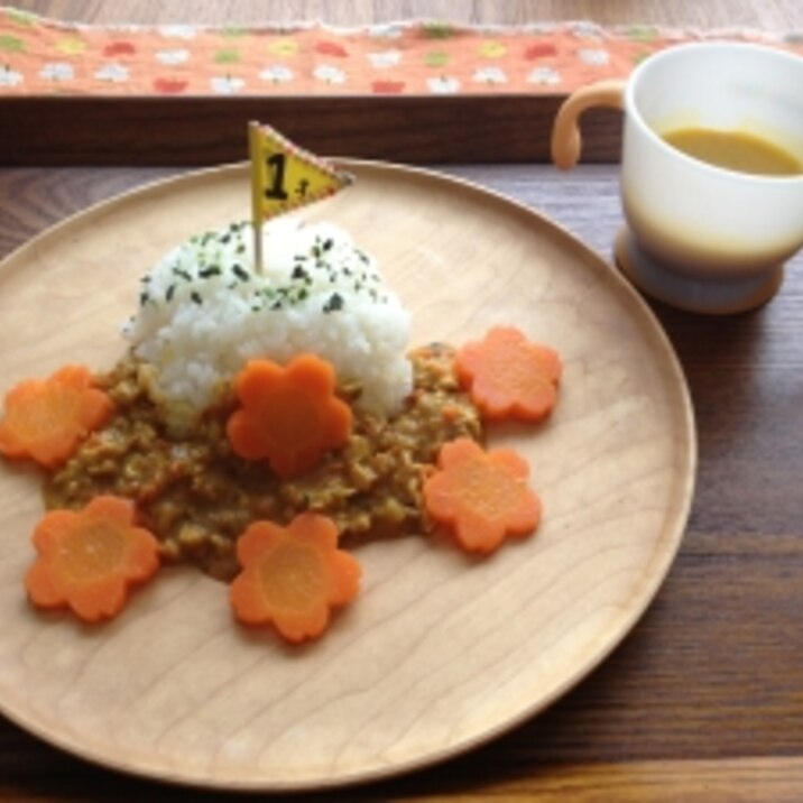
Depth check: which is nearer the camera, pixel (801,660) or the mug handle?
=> Pixel (801,660).
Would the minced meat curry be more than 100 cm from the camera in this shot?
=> Nope.
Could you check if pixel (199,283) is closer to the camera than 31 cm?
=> Nope.
